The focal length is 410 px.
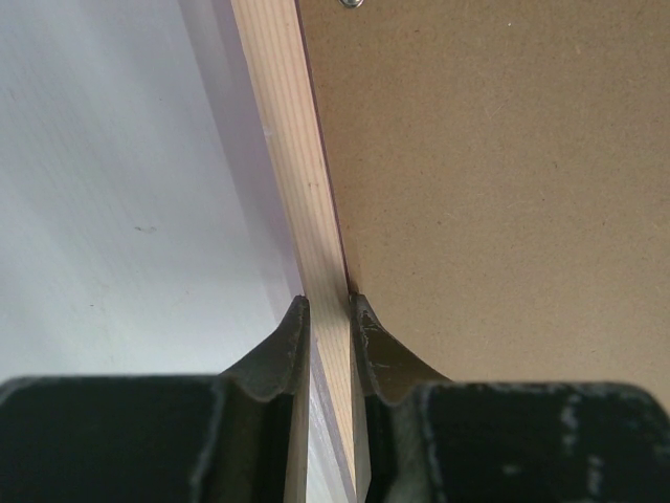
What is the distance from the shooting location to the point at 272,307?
0.541 ft

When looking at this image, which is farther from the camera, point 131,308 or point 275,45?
point 131,308

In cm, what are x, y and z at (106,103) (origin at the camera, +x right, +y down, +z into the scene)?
(-7.4, -4.5, 12.2)

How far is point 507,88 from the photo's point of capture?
0.425 feet

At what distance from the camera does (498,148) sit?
0.452ft

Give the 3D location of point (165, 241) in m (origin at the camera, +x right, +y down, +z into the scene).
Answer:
(-0.067, -0.003, 0.148)

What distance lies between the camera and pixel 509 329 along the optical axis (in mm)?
178

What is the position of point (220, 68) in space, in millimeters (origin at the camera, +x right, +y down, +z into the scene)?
(-38, -56, 122)

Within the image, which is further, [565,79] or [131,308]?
[131,308]

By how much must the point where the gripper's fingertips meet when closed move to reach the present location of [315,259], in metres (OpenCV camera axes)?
(-0.009, -0.014, -0.002)

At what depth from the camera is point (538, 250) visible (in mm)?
159

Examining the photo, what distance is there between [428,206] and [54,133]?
12.8 centimetres

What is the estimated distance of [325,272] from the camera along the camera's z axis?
0.492 feet

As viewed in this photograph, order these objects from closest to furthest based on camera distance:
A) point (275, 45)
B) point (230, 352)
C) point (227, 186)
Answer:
point (275, 45) < point (227, 186) < point (230, 352)

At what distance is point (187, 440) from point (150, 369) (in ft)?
0.565

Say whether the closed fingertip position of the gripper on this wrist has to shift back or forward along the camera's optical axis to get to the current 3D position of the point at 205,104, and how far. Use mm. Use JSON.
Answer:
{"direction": "back", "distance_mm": 22}

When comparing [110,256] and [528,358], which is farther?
[528,358]

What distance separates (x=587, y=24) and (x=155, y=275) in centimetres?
17.1

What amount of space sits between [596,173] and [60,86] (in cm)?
18.2

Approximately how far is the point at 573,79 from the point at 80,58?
0.154 meters

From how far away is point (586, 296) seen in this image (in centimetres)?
17.1

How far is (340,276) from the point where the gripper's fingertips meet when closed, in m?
0.008

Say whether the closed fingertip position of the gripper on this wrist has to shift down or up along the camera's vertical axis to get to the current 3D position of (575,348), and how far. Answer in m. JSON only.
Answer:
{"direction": "down", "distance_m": 0.029}

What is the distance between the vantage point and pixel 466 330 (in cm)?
17.6

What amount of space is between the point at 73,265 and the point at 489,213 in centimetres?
15.9

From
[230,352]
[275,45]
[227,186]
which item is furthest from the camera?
[230,352]

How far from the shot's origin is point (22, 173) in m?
0.131
